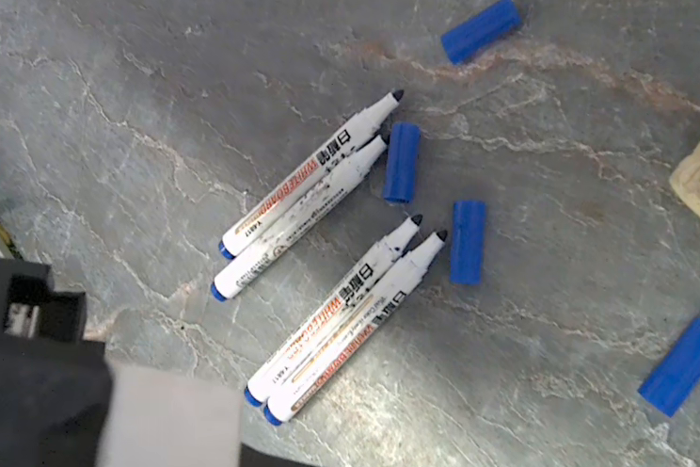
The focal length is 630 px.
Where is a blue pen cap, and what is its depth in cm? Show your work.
Position in the image: (404, 137)
Edge pixels: (397, 202), (406, 123)
Apparent size = sqrt((406 - 397)^2 + (202 - 123)^2) = 80 px
Real size ≈ 3.5 cm
Distance from the camera = focal length * real size / apparent size = 630 * 3.5 / 80 = 27.6 cm
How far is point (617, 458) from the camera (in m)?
0.24
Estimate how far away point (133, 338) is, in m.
0.39
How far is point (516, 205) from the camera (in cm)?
27.5
